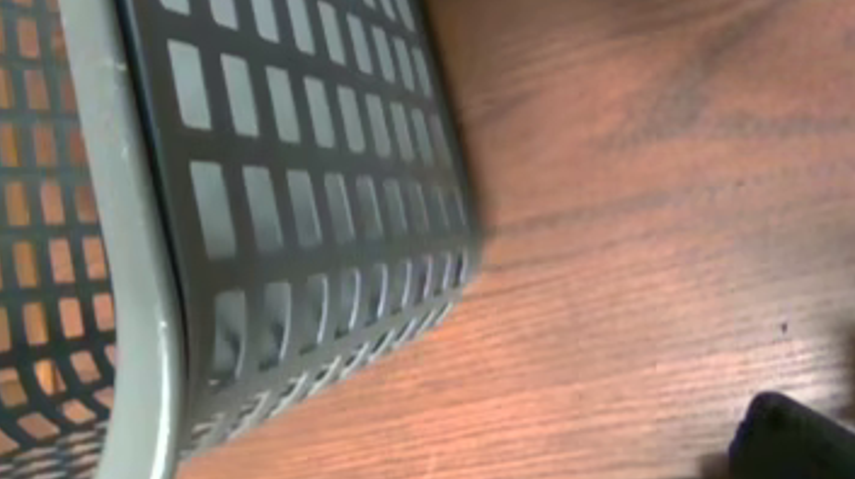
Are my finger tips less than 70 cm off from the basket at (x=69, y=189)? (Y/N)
Y.

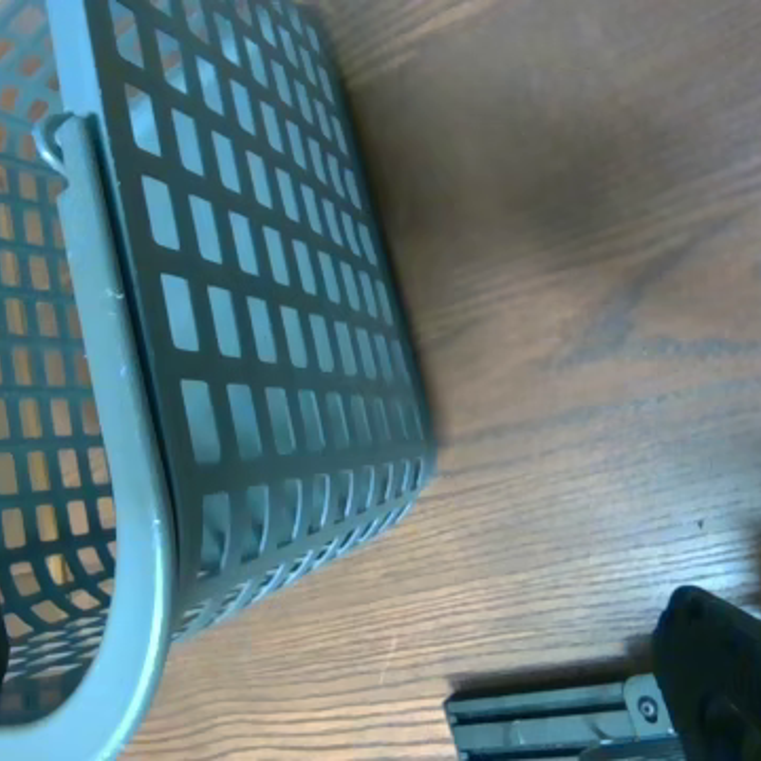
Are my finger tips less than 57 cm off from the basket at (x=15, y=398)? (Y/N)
Y.

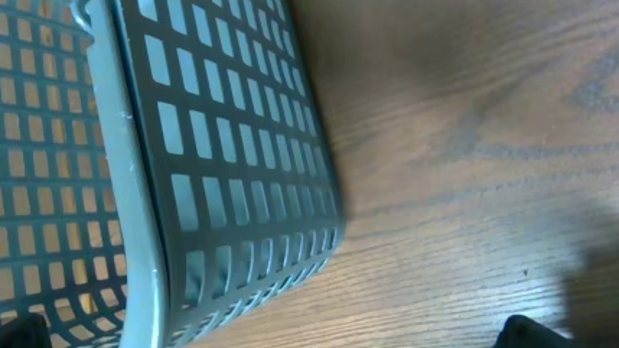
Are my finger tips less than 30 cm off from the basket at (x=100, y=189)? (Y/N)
N.

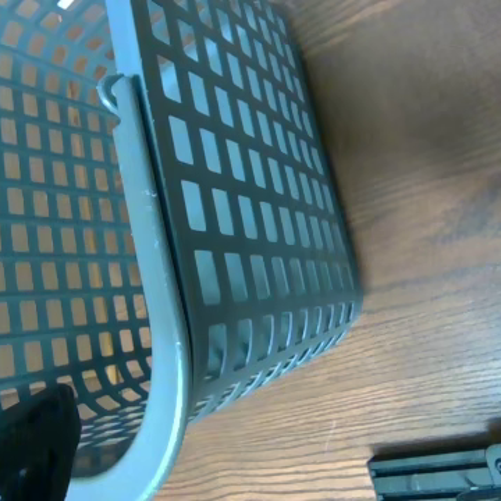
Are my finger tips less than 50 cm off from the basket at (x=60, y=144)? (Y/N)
Y.

